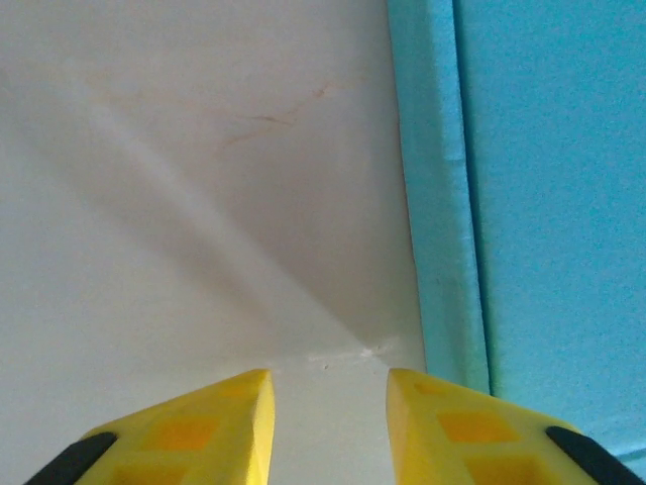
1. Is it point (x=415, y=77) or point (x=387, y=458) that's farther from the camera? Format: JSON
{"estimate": "point (x=387, y=458)"}
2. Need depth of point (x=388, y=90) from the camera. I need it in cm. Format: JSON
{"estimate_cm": 9.7}
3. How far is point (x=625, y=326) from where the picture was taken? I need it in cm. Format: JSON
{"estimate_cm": 11.4}
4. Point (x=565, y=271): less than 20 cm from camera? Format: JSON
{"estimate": true}
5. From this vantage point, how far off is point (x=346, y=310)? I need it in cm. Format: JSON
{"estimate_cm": 10.9}
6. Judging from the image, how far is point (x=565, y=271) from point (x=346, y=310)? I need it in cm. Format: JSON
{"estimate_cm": 6.1}
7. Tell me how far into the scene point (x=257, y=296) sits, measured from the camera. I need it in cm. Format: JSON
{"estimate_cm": 10.5}
